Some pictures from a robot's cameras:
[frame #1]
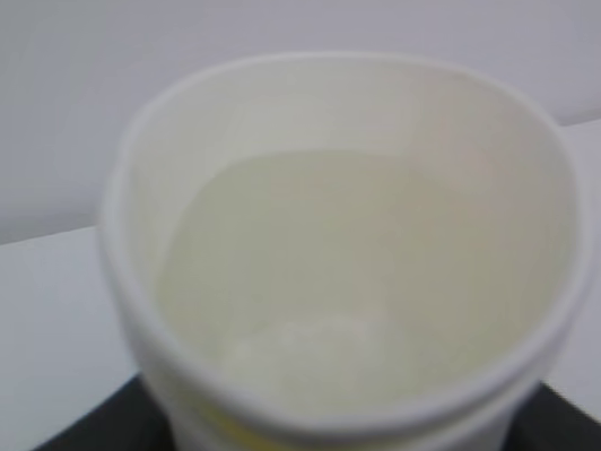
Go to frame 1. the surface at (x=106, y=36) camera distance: 312 millimeters
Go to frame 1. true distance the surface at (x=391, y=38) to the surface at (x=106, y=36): 197 millimeters
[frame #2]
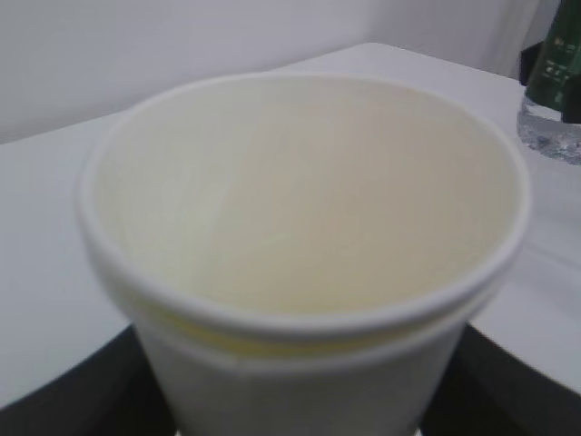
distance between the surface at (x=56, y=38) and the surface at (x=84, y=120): 79 millimeters
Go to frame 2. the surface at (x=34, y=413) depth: 64 millimeters
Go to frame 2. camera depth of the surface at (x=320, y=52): 657 millimeters
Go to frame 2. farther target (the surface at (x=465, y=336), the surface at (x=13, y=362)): The surface at (x=13, y=362)
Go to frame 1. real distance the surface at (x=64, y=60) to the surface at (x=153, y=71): 48 millimeters
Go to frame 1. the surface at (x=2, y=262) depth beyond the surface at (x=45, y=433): 88 millimeters
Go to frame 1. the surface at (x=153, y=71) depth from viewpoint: 335 millimeters
